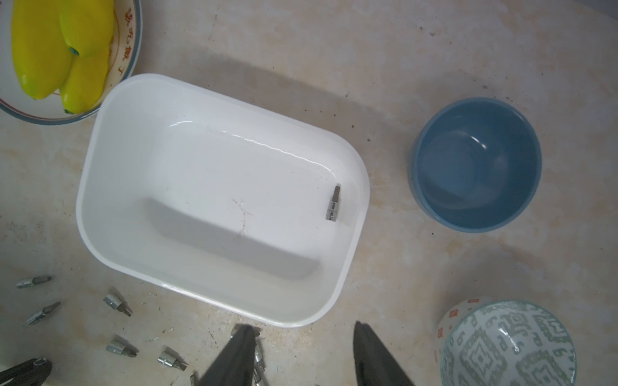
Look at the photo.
Q1. How far does the storage box lie from the point of view of this shot? Reply in plain English.
A1. The distance from the camera to the storage box is 0.187 metres.

Q2. How far does the blue bowl lie from the point of view of this shot? Reply in plain English.
A2. The distance from the camera to the blue bowl is 0.206 metres.

Q3. Test: the storage box width greater than 0.074 metres? True or false?
A3. true

Q4. I'd like the real length of the storage box, please. Reply in plain English.
A4. Judging from the image, the storage box is about 0.242 metres long.

Q5. What is the Euclidean distance between the blue bowl at (522, 187) and the storage box at (97, 160)? Reply in plain English.
A5. The real-world distance between the blue bowl and the storage box is approximately 0.389 metres.

